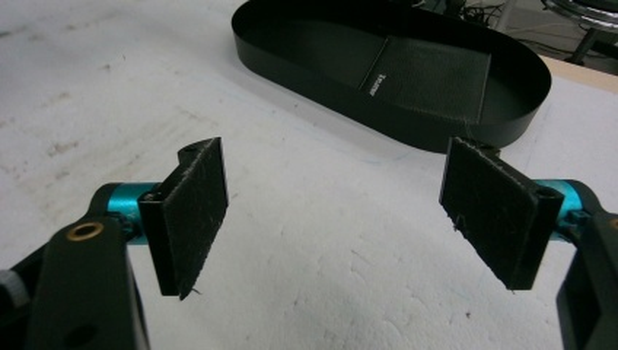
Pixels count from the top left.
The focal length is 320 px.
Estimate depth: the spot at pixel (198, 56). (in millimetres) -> 325
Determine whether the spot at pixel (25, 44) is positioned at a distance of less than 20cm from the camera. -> No
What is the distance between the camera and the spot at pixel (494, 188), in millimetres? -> 85
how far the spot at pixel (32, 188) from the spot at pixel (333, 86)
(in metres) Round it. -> 0.22
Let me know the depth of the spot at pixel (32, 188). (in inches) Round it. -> 8
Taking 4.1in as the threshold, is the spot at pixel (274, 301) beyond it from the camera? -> Yes
